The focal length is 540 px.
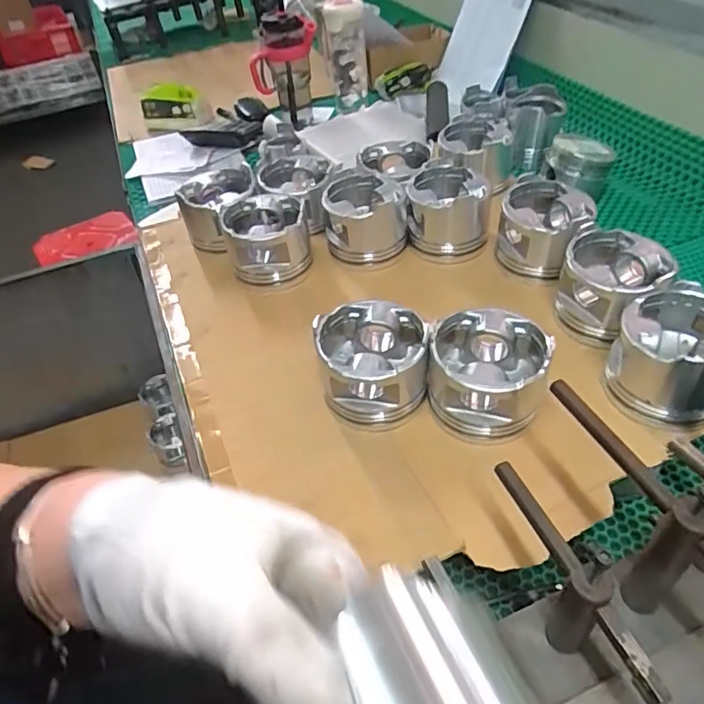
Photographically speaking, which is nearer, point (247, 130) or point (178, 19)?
point (247, 130)

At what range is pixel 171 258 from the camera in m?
0.75

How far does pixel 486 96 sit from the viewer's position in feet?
3.59

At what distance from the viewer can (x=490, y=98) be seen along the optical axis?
3.551 ft

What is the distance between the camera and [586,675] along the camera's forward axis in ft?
1.10

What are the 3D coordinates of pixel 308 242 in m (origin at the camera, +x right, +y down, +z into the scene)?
(-0.057, -0.143, 0.709)

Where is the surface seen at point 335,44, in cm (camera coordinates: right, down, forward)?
(-3.6, -66.3, 117.0)

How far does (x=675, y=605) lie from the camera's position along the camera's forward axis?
0.36 metres

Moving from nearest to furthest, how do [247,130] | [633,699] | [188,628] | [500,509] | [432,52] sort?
1. [188,628]
2. [633,699]
3. [500,509]
4. [247,130]
5. [432,52]

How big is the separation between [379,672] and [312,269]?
58.0 centimetres

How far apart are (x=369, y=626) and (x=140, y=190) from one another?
1052 millimetres

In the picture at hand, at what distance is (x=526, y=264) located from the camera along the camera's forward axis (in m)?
0.64

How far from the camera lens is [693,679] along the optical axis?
0.32 m

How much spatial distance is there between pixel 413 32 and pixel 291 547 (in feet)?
4.98

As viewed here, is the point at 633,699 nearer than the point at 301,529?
No

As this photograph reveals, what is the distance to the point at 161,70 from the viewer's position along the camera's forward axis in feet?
4.98

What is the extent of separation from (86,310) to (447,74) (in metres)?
1.00

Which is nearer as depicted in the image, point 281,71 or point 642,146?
point 642,146

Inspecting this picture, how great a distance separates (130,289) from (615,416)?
38.54 inches

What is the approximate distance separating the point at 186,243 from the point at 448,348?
43.1 cm

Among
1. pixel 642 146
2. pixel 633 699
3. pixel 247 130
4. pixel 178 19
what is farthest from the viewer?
pixel 178 19

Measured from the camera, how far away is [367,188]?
70.7cm

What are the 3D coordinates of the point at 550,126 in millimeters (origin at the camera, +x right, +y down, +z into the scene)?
(369, -419, 1012)
